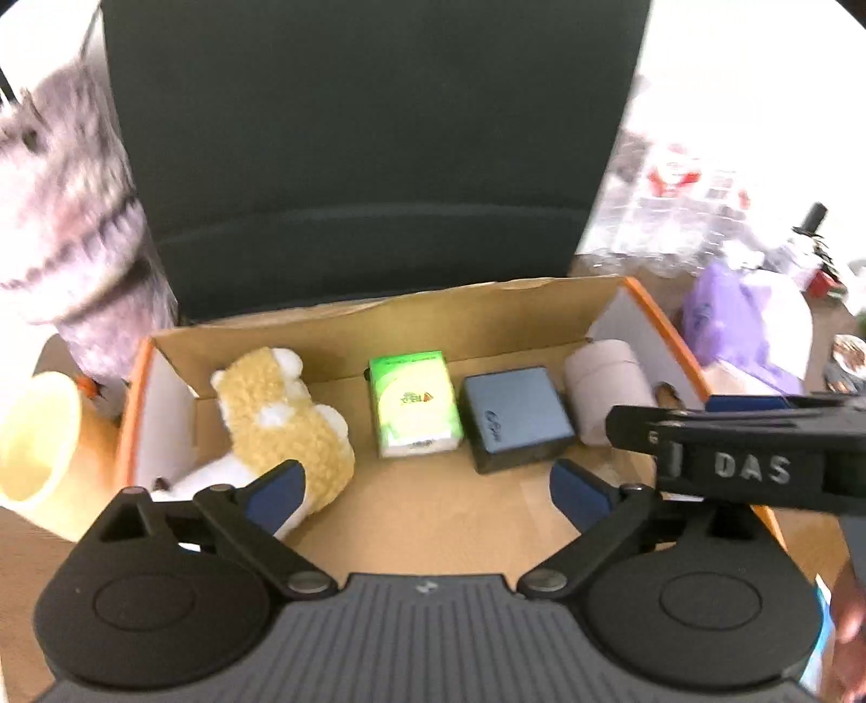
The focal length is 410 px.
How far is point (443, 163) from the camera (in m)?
0.179
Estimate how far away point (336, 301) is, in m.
0.236
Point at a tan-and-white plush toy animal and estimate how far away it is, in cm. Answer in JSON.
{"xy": [282, 422], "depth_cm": 18.9}
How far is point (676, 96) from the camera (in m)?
0.228
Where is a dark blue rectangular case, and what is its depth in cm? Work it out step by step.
Position in the image: (514, 417)
Opposite edges: (464, 428), (564, 405)
Size in pixels = √((564 − 464)² + (428 − 405)²) = 103 px
True size ≈ 6.3 cm
Distance = focal length × true size ÷ size in pixels = 410 × 6.3 ÷ 103 = 25.1 cm
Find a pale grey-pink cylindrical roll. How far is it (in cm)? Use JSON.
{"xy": [601, 395], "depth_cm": 23.0}
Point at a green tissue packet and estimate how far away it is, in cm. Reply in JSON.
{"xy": [413, 403], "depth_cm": 24.3}
